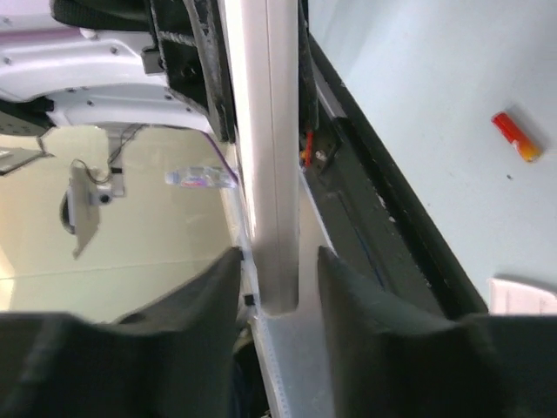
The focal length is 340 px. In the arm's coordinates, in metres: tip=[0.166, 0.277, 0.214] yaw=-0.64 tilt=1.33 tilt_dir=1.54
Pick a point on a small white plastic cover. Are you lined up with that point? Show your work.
Small white plastic cover: at (513, 298)
Where the gripper would land if lowered straight down: (550, 238)
Offset right in the picture ≈ -0.027 m
Offset up in the picture ≈ -0.045 m
Picture right, in the arm's axes = (cos(yaw), sin(yaw)) = (cos(-0.64), sin(-0.64)) = (0.802, -0.597)
Picture up, in the arm's axes = (-sin(yaw), cos(yaw)) = (0.597, 0.802)
Move = offset right × picture right + offset up × picture up = -0.027 × (0.802, -0.597) + (-0.045) × (0.597, 0.802) = (-0.049, -0.020) m
New position = tip + move = (0.166, 0.277) + (-0.049, -0.020) = (0.117, 0.257) m
Distance to move = √((-0.049)² + (-0.020)²) = 0.053 m
Lined up (within 0.02 m)? 0.053 ≥ 0.02, so no
